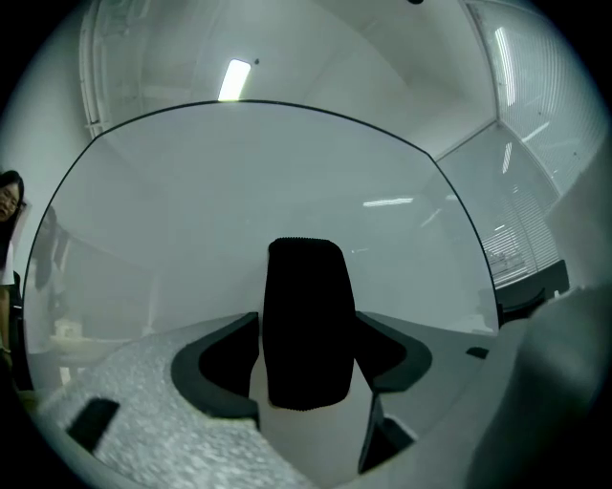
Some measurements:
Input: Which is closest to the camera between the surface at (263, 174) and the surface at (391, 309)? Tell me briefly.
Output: The surface at (391, 309) is closer to the camera.
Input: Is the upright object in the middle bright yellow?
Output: No, the upright object in the middle is black.
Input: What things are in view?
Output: In view are a large glossy pale panel with a dark edge, a black upright object, dark gripper parts, ceiling lights, window blinds and part of a person.
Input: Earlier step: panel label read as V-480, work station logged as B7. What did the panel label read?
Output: The panel label read V-480.
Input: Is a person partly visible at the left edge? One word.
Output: Yes
